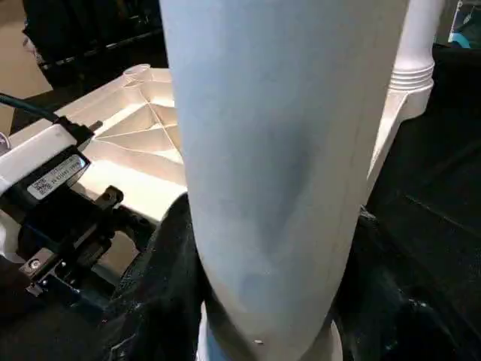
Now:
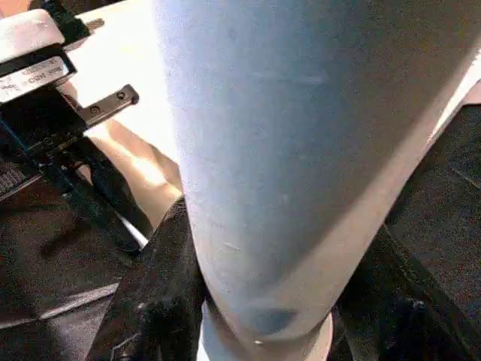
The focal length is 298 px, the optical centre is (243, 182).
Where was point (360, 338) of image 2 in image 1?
on the gripper
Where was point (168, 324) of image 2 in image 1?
on the gripper
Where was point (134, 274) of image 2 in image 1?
on the gripper
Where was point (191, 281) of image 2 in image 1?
on the gripper
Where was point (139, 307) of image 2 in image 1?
on the gripper
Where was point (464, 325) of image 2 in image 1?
on the gripper
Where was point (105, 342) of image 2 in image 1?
on the gripper
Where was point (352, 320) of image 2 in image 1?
on the gripper
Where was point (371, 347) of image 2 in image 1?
on the gripper
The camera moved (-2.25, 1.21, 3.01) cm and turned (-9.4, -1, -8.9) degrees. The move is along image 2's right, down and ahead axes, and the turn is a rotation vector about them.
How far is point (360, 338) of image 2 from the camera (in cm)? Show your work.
In image 1: it moves with the camera, so can't triangulate
Depth ≈ 7.3 cm
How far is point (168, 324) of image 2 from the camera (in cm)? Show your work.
In image 1: it moves with the camera, so can't triangulate
Depth ≈ 6.3 cm
